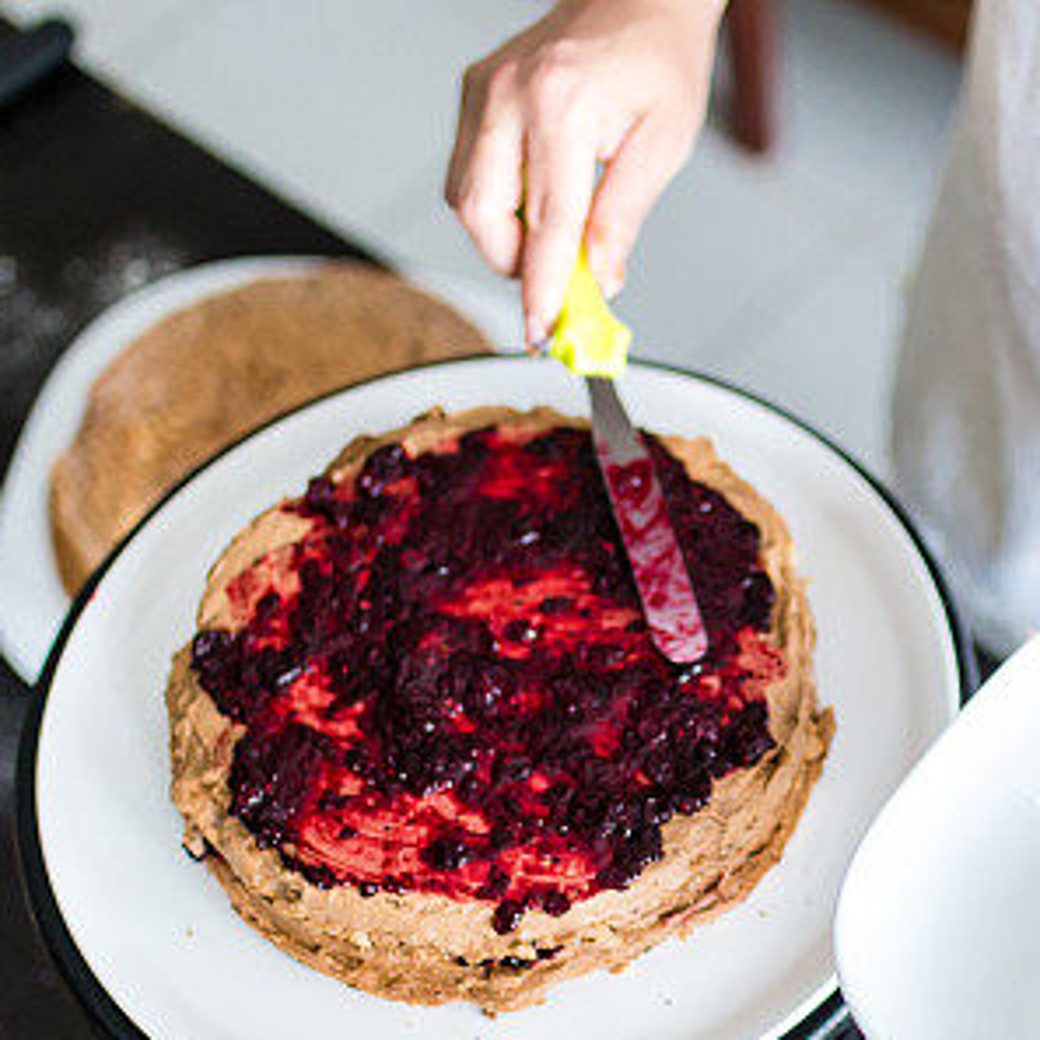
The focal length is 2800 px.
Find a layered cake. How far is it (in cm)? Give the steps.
Pixel: (491, 716)
Edge pixels: (176, 772), (807, 660)
Span in the image = sqrt((807 - 176)^2 + (772 - 660)^2) = 641 px
Real span ≈ 21.8 cm
Depth = focal length * real span / span in the image = 2800 * 21.8 / 641 = 95.2 cm
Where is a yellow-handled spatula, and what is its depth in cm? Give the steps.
Pixel: (628, 467)
Edge pixels: (572, 271), (688, 663)
Span in the image = sqrt((688 - 572)^2 + (663 - 271)^2) = 409 px
Real span ≈ 14.0 cm
Depth = focal length * real span / span in the image = 2800 * 14.0 / 409 = 95.8 cm
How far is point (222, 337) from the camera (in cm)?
116.2
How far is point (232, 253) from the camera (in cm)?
120.8
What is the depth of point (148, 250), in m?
1.208
